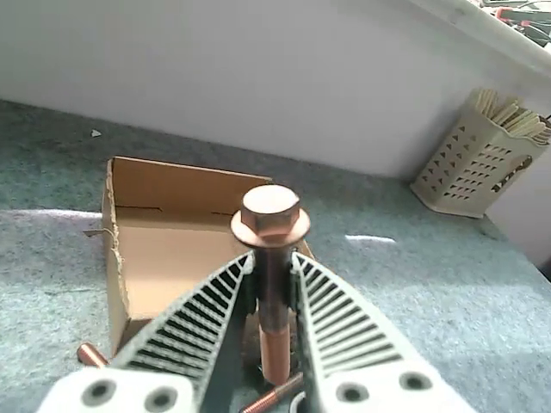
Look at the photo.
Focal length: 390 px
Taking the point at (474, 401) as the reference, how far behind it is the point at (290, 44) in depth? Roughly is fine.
9 cm
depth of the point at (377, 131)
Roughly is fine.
57 cm
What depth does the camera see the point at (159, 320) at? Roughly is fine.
10 cm
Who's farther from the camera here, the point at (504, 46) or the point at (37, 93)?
The point at (504, 46)
